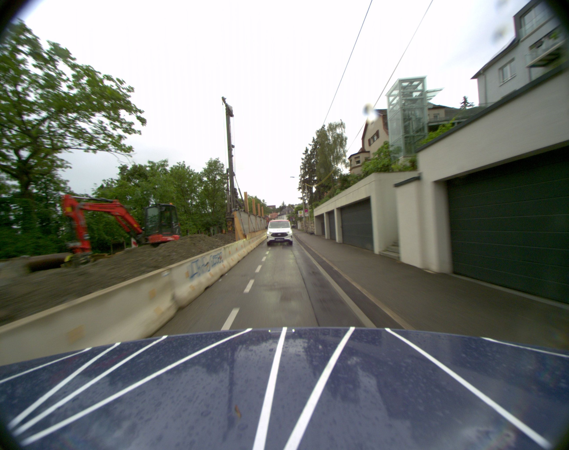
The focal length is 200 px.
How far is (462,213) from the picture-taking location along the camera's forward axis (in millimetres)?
4397

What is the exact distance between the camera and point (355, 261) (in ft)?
25.6

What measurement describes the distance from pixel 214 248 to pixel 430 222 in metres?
7.32

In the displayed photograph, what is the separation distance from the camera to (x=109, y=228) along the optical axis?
13.8 m

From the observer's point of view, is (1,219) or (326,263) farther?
(1,219)

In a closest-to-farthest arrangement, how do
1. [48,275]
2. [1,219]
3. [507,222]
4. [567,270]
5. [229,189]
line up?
[567,270] → [507,222] → [48,275] → [1,219] → [229,189]

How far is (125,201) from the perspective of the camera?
18138mm

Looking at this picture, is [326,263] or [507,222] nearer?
[507,222]

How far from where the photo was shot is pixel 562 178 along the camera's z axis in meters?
2.76

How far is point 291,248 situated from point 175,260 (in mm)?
9430

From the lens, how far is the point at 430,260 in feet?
16.2

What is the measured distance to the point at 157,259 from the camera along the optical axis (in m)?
5.13

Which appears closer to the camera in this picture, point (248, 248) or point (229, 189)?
point (248, 248)

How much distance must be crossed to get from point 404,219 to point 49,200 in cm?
2061

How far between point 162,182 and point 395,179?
1879 centimetres

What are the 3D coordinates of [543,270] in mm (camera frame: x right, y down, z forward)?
(3927, 663, 3043)

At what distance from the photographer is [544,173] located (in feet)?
9.72

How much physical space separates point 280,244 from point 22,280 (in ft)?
42.5

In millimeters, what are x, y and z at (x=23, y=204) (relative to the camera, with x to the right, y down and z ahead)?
(-13197, -1162, 10051)

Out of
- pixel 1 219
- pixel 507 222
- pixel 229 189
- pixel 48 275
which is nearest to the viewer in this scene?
pixel 507 222

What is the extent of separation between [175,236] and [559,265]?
12.2m

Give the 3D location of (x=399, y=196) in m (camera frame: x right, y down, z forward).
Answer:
(3.35, -0.89, 5.86)

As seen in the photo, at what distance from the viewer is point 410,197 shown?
5.40 metres
